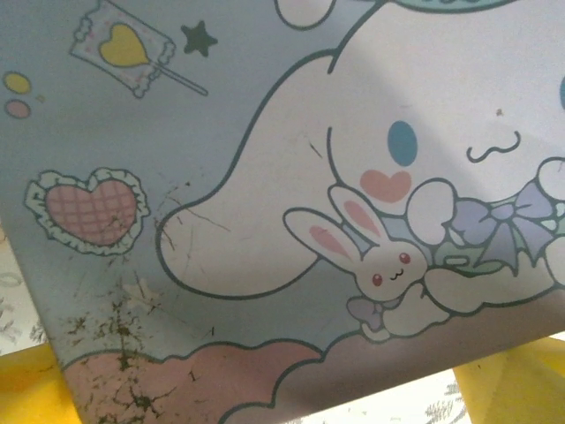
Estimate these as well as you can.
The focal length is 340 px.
Depth estimate for the surface at (202, 380), please. 6 cm
Can you measure the surface at (208, 339) to the surface at (286, 84)? 5 cm
Work out how far the surface at (202, 380) is from the surface at (533, 231). 7 cm
Where along the depth axis is the surface at (286, 84), counting from the camera? 6 cm
Find the distance between the surface at (59, 18) and the camera. 5 cm
